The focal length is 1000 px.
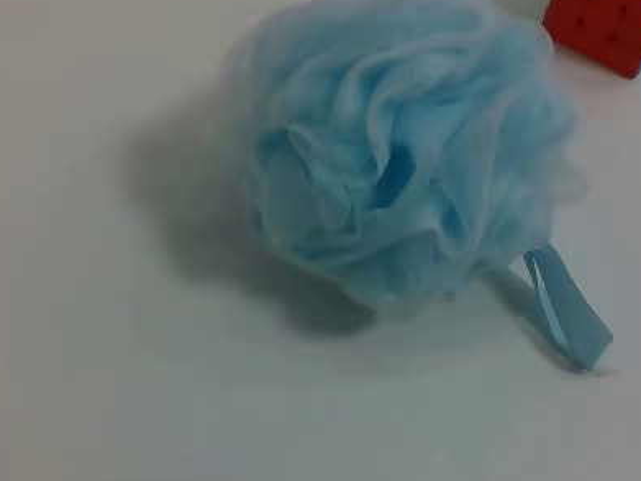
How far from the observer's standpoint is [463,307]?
1.393 feet

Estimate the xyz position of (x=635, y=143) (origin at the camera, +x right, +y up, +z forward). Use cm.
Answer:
(15.1, 4.6, 48.4)

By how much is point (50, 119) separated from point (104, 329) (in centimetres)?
12.2

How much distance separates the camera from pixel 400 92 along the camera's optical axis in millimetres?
360

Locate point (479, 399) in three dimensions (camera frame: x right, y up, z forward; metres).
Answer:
(0.064, -0.064, 0.399)

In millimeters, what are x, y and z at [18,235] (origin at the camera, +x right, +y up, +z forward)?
(-132, 2, 440)

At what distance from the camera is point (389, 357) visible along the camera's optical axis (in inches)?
16.13

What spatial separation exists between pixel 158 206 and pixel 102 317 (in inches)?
2.44

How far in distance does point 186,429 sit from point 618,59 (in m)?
0.285

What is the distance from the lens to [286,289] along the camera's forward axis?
42.8 centimetres

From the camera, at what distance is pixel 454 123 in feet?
1.186

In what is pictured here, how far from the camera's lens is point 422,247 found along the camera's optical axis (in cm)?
36.6

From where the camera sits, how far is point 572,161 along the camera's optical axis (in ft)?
1.552

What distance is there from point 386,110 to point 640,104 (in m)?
0.193

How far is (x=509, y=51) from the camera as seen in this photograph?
1.213ft

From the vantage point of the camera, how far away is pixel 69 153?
468 mm

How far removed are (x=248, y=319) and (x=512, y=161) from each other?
0.128 metres
